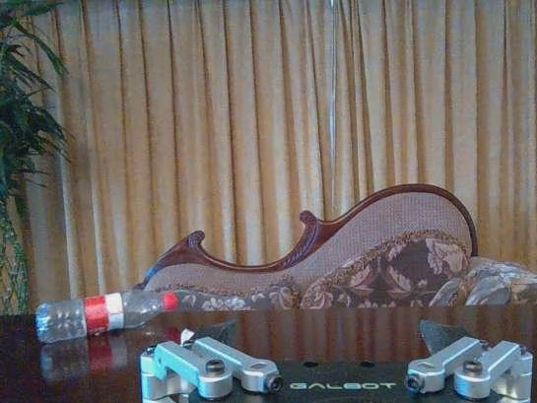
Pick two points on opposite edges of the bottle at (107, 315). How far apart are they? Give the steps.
Physical size ~ 5.6 cm
Endpoints: (104, 295), (110, 329)
Size in pixels = sqrt((110 - 104)**2 + (329 - 295)**2) = 35 px
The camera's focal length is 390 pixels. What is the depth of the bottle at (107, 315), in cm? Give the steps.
Distance = focal length * physical size / size in pixels = 390 * 5.6 / 35 = 62.4 cm
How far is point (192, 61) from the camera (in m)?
2.384
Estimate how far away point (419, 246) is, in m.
1.603
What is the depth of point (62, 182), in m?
2.482
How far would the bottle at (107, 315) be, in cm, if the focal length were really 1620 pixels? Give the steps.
Distance = focal length * physical size / size in pixels = 1620 * 5.6 / 35 = 259.2 cm
